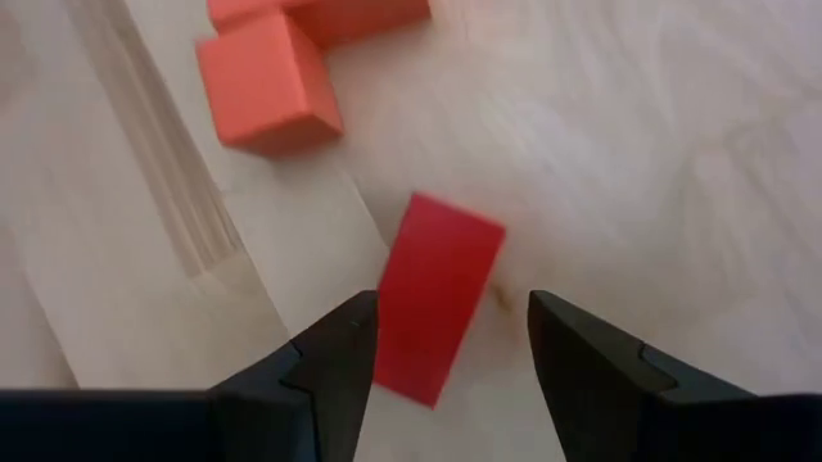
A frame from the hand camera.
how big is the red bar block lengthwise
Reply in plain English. Around 0.059m, longest side.
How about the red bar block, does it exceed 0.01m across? yes
